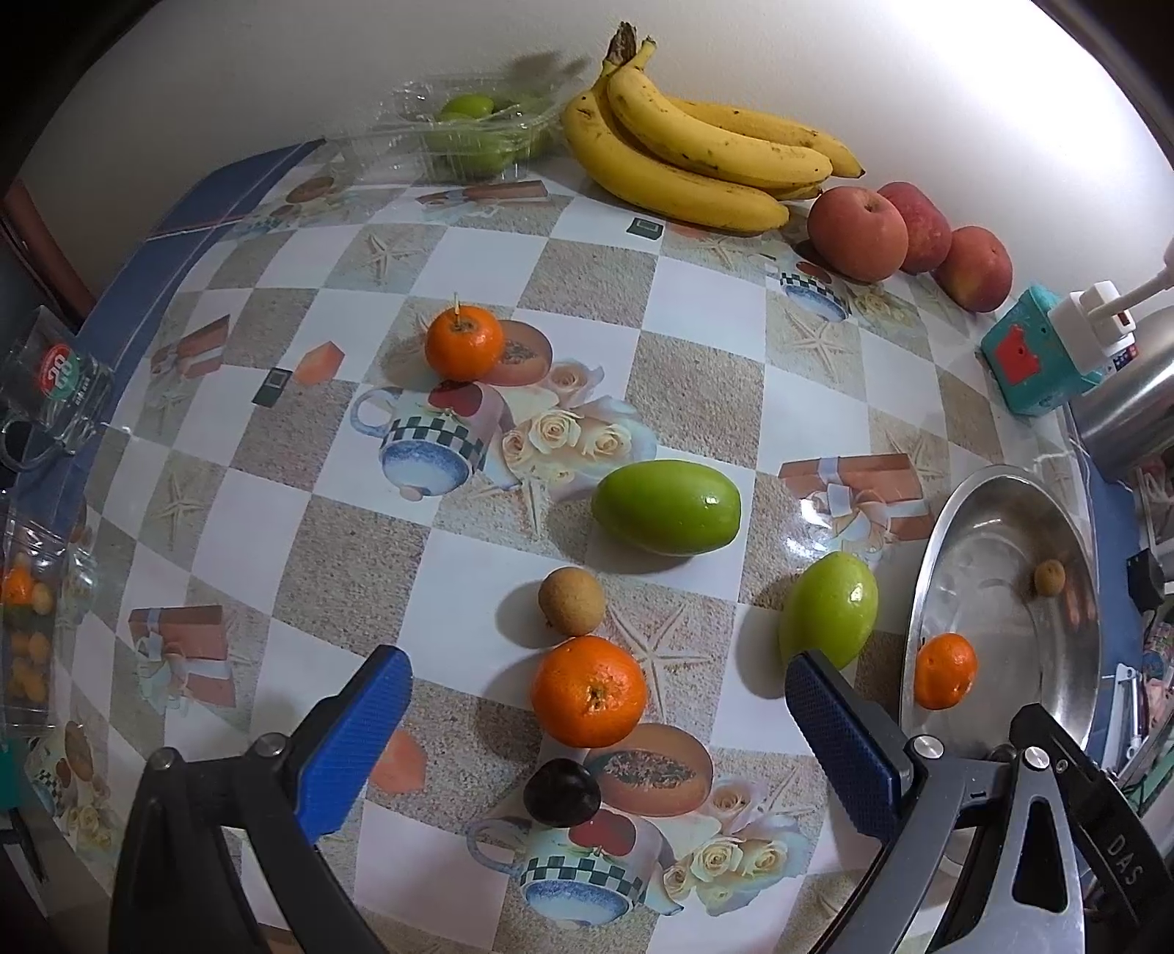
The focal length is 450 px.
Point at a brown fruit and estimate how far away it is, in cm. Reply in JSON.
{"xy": [571, 601], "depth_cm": 15.6}
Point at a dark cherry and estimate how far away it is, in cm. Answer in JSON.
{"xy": [561, 792], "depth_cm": 13.8}
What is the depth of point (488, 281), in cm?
22.4
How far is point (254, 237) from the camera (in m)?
0.236
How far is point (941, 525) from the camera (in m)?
0.165
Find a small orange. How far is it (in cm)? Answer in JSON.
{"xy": [465, 344], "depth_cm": 18.1}
